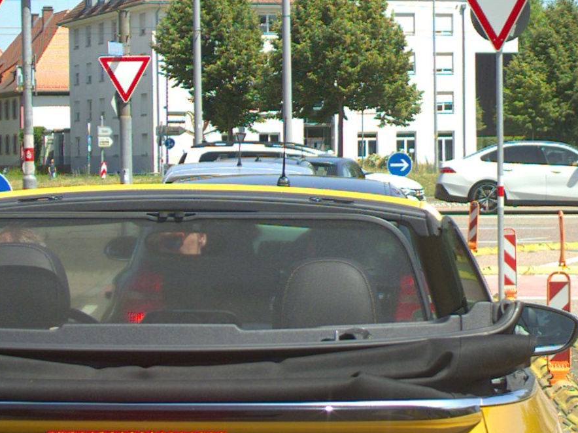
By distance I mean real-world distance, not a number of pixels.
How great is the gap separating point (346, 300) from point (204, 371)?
2.84 feet

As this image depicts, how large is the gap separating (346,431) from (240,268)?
100 centimetres

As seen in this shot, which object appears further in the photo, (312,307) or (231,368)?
(312,307)

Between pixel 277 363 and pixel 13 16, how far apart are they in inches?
699

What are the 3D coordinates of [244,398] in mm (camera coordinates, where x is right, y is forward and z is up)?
(-73, 3699, -298)

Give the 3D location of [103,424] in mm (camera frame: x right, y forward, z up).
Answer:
(-297, 3603, -333)

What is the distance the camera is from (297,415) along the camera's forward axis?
3.67 metres

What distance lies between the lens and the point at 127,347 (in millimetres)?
4603

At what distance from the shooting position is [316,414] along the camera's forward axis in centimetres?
366

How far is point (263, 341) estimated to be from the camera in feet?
15.2

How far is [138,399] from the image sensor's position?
3.68 metres

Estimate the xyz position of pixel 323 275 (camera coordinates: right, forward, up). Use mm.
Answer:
(72, 4633, -120)

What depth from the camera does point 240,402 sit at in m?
3.67

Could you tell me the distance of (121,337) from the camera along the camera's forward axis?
15.2 ft

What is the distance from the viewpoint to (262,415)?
3666 mm

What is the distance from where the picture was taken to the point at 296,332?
465cm

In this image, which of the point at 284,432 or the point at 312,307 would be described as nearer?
the point at 284,432

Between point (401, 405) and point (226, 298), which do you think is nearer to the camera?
point (401, 405)

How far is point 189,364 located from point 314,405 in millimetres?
262

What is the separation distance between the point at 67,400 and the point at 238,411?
306mm

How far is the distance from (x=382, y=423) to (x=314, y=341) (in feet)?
3.10
